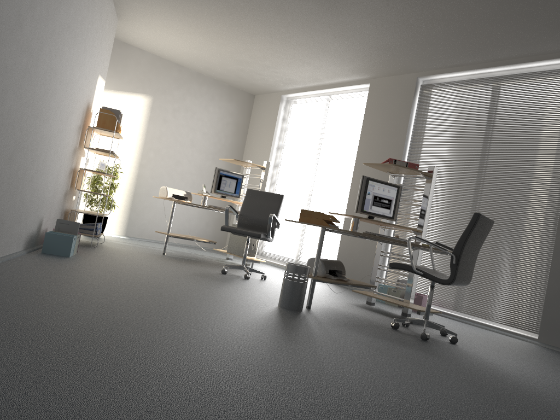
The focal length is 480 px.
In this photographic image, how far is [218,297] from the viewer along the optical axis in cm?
391

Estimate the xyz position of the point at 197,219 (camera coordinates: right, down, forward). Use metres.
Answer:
(-1.47, 0.17, 8.61)

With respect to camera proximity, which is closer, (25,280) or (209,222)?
(25,280)

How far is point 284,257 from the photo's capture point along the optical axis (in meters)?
7.85

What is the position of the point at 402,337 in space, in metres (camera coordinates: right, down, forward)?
(0.94, 0.98, 3.72)

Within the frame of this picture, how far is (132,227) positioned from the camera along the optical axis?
7857mm

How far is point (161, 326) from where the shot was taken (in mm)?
2625

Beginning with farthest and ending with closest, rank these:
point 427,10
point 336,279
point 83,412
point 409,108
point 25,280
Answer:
1. point 409,108
2. point 427,10
3. point 336,279
4. point 25,280
5. point 83,412

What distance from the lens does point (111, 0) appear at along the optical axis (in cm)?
590

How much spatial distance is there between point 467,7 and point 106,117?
412cm

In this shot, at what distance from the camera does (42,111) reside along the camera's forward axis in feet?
13.0

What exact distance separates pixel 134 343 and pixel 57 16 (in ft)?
9.48

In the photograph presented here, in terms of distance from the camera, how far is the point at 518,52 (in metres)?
5.25

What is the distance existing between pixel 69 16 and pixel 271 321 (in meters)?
3.13

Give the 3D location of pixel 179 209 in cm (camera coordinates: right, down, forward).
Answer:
(-173, 0, 837)

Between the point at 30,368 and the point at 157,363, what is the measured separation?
19.2 inches

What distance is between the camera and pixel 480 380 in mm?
2816

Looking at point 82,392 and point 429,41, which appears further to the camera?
point 429,41

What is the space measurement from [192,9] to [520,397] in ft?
17.0

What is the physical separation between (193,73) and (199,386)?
7.21 meters

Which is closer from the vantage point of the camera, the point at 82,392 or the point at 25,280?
the point at 82,392

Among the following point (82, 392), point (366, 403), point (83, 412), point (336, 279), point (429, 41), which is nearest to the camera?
point (83, 412)

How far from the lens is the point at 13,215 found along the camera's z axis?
3753mm
